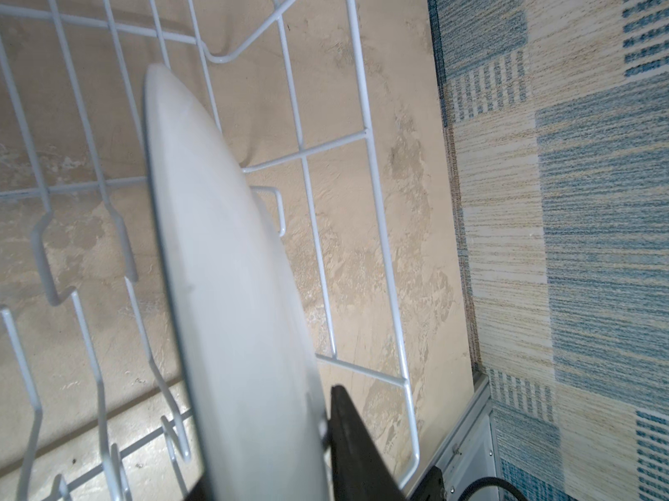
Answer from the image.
Estimate depth: the spot at pixel (540, 173). Give it in centimeters. A rough figure will do. Digits only. 45
In this picture, how far from the camera is the spot at pixel (392, 223) in centimeters? A rough figure will do. Digits only. 37
In terms of distance to the camera, which is greater: the spot at pixel (613, 165) or the spot at pixel (532, 439)? spot at pixel (532, 439)
